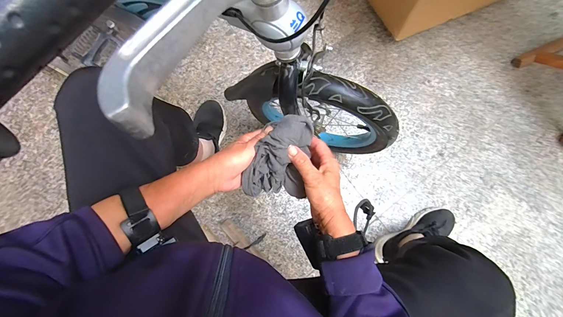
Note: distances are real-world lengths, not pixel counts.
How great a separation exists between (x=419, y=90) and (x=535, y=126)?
0.368 meters

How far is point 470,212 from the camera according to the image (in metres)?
0.796

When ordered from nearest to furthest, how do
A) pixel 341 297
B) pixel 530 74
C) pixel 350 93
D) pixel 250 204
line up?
pixel 341 297 → pixel 350 93 → pixel 250 204 → pixel 530 74

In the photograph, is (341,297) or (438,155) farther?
(438,155)

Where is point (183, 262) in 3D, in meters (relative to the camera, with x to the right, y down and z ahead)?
(-0.093, 0.099, 0.262)

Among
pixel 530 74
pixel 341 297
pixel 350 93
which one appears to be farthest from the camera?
pixel 530 74

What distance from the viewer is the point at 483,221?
31.32 inches

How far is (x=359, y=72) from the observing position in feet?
2.804

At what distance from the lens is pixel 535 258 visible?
783mm

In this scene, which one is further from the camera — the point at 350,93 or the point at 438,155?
the point at 438,155

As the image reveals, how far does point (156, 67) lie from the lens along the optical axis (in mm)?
71

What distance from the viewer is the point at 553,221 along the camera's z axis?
80.4 centimetres

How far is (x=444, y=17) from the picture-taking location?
83.2 cm

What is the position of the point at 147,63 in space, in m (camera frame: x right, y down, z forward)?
(-0.033, -0.023, 0.068)

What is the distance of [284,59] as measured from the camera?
1.369ft

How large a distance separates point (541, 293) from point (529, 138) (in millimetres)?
442

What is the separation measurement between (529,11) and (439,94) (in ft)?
1.456

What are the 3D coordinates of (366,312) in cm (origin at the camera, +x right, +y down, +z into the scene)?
(9.5, 17.2, 31.0)

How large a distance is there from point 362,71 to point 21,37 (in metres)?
0.873

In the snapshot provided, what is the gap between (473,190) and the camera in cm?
80.8

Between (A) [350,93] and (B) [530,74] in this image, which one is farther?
(B) [530,74]

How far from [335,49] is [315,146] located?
1.809ft

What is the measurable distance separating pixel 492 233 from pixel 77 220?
0.966m
